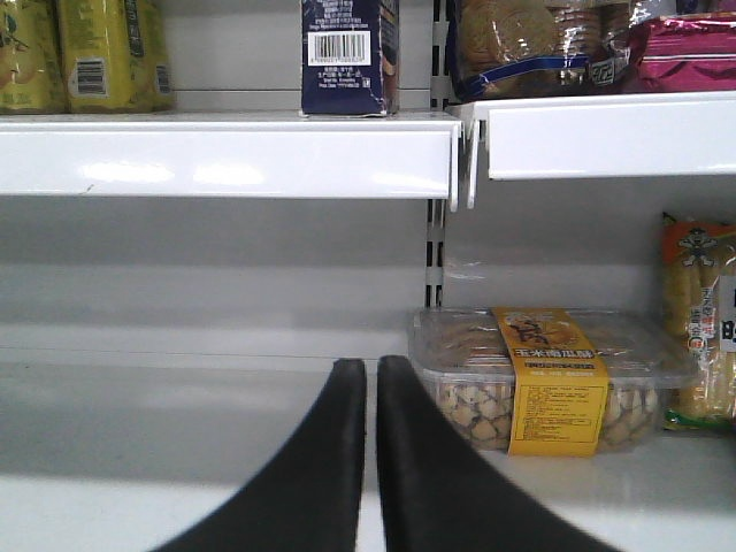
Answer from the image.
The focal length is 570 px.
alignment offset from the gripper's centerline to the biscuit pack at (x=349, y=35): left: 1 cm; up: 7 cm
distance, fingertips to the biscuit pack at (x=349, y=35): 21 cm
